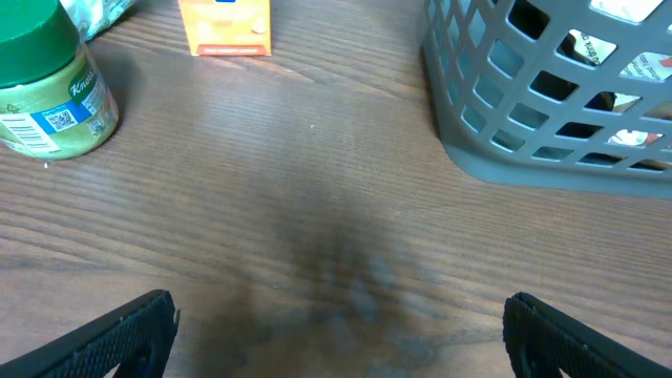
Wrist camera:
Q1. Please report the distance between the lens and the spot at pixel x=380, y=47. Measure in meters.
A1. about 0.333 m

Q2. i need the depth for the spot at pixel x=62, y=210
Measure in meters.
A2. about 0.199 m

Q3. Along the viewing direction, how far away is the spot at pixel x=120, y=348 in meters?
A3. about 0.073 m

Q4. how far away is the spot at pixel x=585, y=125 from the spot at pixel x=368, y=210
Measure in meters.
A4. about 0.150 m

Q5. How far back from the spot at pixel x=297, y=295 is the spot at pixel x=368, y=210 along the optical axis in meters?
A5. about 0.037 m

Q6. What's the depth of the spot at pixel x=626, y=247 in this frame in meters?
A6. about 0.244 m

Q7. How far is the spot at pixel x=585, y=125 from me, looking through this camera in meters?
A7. about 0.216 m

